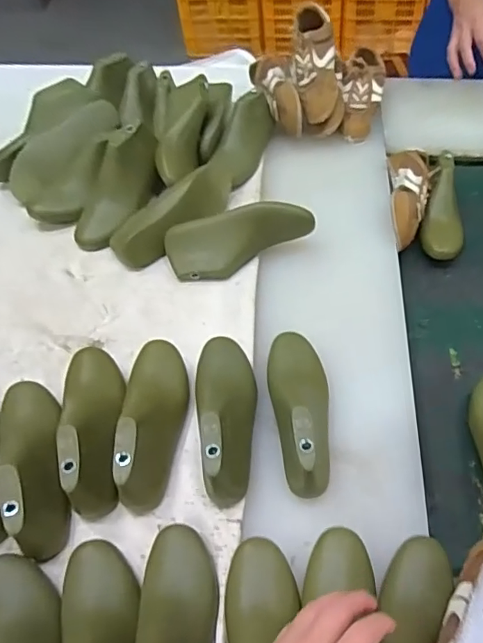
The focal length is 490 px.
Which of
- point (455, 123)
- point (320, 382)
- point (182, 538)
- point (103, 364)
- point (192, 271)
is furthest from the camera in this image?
point (455, 123)

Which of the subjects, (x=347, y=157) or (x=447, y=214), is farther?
(x=347, y=157)

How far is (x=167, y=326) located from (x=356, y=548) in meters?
0.432

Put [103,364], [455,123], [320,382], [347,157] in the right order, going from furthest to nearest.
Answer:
[455,123], [347,157], [103,364], [320,382]

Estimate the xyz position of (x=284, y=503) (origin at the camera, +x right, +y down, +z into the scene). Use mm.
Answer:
(51, 221, 566)

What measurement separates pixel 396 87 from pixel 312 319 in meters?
0.790

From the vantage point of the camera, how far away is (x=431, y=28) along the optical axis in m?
1.327

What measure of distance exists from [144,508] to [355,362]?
350mm

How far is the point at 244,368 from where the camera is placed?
2.242ft

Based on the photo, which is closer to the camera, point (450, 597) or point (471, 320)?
point (450, 597)

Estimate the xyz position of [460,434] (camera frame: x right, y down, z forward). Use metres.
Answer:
(0.308, 0.157, 0.644)

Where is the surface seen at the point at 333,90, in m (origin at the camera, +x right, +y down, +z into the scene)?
(0.183, -0.420, 1.020)

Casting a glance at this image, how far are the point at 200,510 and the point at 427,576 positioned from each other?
272mm

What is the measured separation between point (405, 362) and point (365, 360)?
0.058m

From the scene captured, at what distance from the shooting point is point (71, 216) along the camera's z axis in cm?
95.2

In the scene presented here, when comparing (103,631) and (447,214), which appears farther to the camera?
(447,214)

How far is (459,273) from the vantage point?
85.3 cm

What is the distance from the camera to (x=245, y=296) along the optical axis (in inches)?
31.19

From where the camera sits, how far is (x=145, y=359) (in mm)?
705

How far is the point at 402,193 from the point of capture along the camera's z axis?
0.867 metres

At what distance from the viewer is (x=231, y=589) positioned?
0.493 m

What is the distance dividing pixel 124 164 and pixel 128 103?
214 millimetres

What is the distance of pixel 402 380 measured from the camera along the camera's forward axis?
670mm
